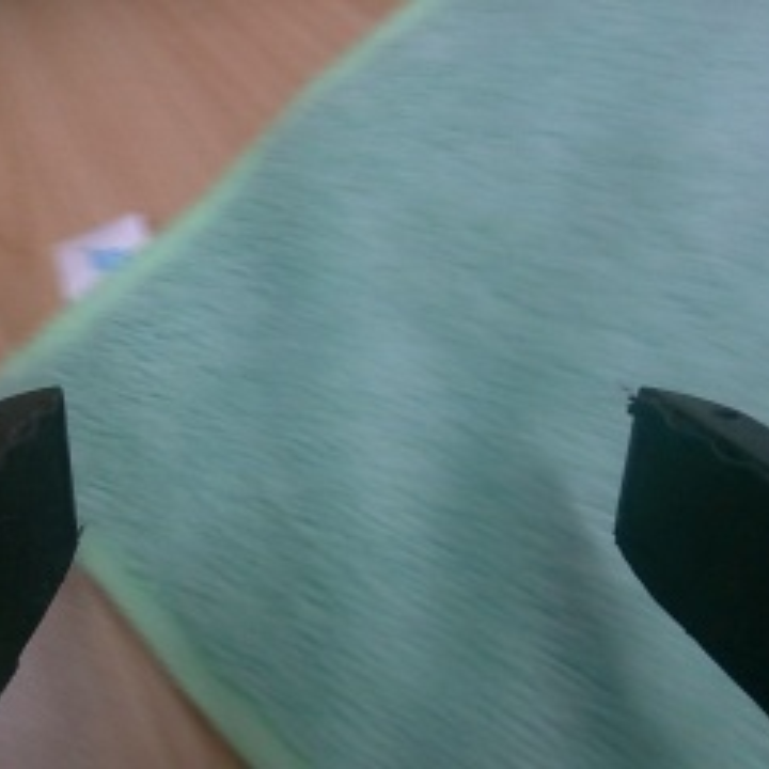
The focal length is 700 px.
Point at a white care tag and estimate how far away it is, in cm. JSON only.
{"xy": [88, 257], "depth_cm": 15.5}
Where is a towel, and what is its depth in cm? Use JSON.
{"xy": [587, 200], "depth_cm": 14.9}
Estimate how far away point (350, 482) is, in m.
0.126
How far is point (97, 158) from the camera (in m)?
0.169
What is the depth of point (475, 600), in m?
0.115
